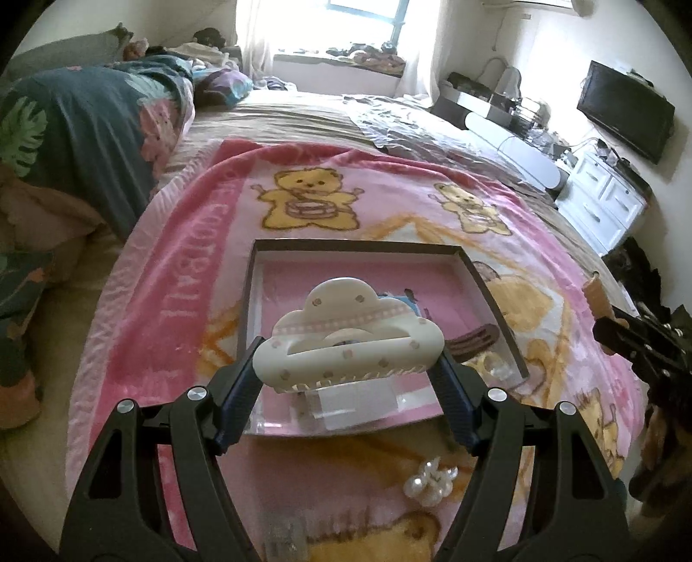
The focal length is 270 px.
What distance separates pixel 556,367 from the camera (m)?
0.30
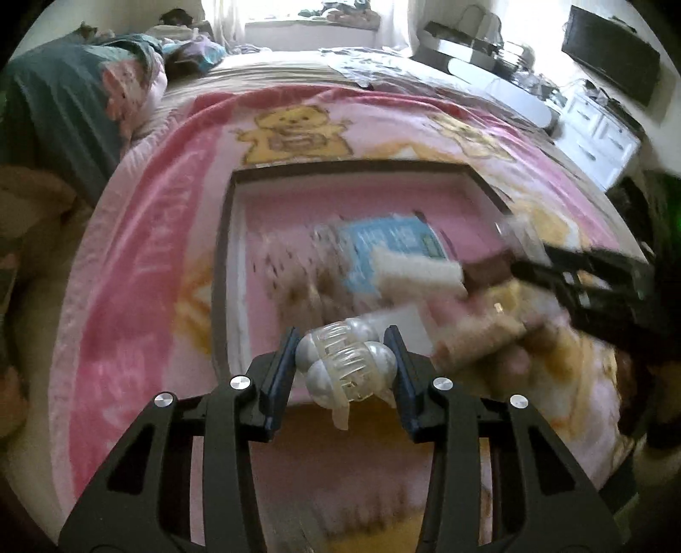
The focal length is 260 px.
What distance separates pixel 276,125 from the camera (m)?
0.39
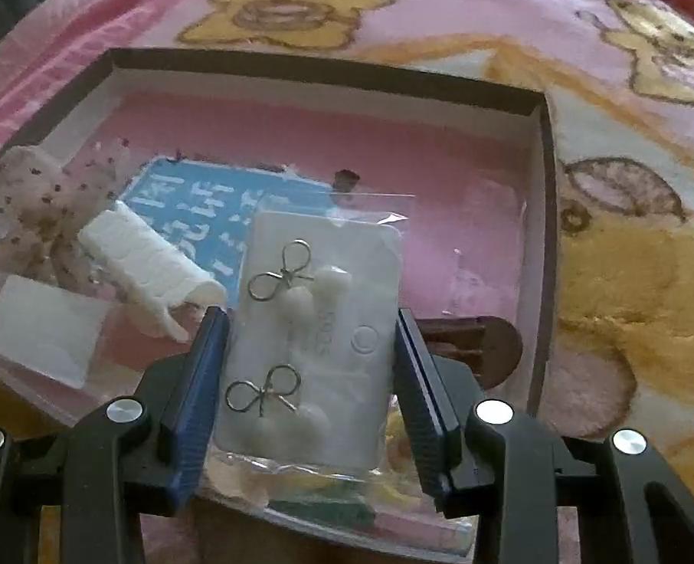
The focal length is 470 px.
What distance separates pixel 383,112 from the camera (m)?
0.26
